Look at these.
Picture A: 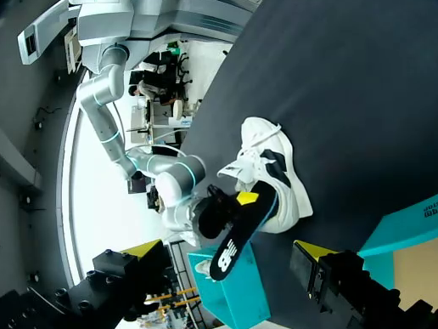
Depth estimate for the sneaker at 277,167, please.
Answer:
About 0.358 m.
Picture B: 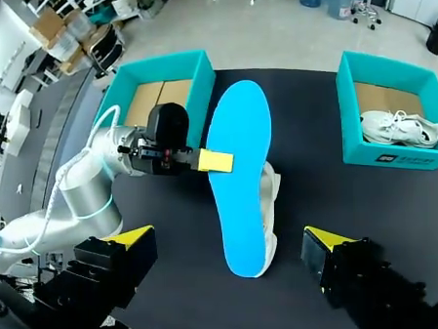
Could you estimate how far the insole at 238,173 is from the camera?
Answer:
About 0.246 m.
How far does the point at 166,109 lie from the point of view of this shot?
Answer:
About 0.296 m.
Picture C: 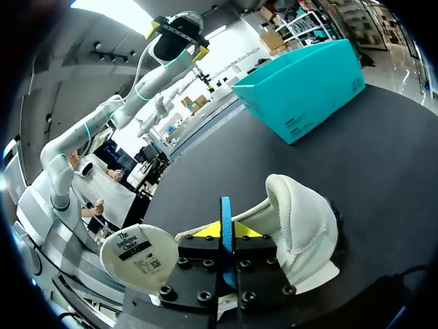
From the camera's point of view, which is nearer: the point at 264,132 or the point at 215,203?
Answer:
The point at 215,203.
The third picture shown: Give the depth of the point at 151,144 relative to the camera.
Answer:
About 1.994 m.
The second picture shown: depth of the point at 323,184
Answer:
About 0.494 m.
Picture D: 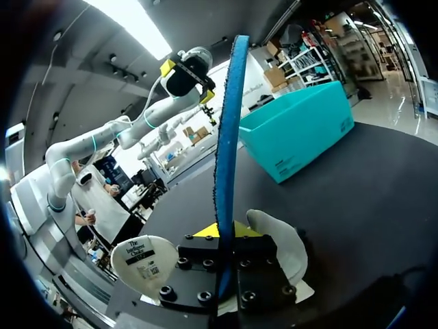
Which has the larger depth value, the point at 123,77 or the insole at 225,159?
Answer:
The point at 123,77.
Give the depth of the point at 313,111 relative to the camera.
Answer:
About 0.263 m.
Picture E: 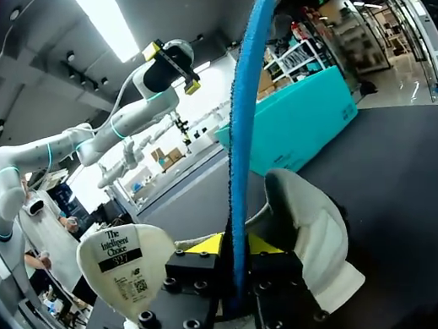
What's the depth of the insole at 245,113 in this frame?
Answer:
About 0.070 m.
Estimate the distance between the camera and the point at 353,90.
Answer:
About 2.185 m.
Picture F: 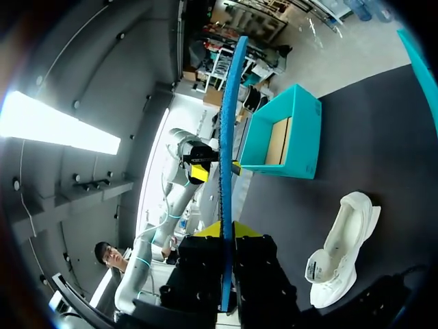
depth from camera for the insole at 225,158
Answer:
About 0.082 m.
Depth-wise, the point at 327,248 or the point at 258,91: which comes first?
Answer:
The point at 327,248.
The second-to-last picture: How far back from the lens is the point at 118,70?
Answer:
About 3.234 m.
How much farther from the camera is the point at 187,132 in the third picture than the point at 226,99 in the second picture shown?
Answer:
1.212 m.
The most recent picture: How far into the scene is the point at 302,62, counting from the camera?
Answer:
About 1.774 m.
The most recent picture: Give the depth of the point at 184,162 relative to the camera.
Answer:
About 0.322 m.
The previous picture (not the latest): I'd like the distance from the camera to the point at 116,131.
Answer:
About 0.543 m.
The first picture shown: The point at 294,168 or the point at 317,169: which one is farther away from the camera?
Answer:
The point at 294,168.
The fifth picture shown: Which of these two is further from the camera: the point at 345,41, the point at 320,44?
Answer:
The point at 345,41.
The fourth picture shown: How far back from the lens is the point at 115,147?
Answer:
About 4.132 m.
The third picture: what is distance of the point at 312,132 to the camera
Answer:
About 0.253 m.
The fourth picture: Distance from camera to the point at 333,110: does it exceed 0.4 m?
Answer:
No.
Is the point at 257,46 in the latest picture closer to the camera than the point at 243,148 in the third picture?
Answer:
No.
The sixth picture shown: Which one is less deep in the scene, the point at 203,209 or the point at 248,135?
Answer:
The point at 248,135.
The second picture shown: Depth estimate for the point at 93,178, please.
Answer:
About 0.327 m.
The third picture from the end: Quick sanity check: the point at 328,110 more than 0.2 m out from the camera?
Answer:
Yes.
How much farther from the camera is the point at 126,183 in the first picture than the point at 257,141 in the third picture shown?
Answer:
2.706 m.
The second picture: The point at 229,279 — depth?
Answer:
About 0.488 m.
